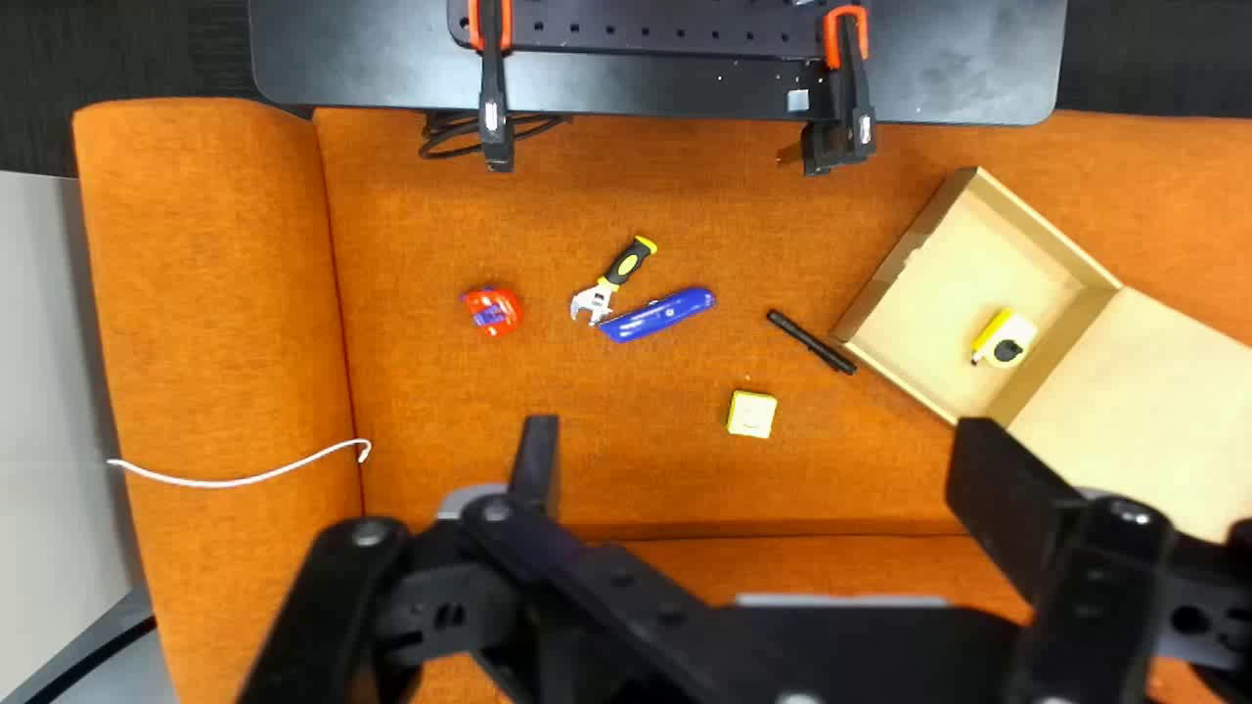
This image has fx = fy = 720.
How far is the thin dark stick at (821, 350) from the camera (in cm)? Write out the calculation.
Actual span ≈ 13.3 cm
Edge pixels: (768, 310), (853, 374)
Apparent span = √((853 − 768)² + (374 − 310)²) = 106 px
Distance = focal length × actual span ÷ apparent span = 720 × 13.3 ÷ 106 = 90.3 cm
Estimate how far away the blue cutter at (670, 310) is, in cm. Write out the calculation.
Actual span ≈ 13.5 cm
Edge pixels: (608, 337), (712, 292)
Apparent span = √((712 − 608)² + (337 − 292)²) = 113 px
Distance = focal length × actual span ÷ apparent span = 720 × 13.5 ÷ 113 = 86.0 cm
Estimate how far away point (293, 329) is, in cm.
78.0
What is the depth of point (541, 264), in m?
0.861
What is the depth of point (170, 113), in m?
0.682
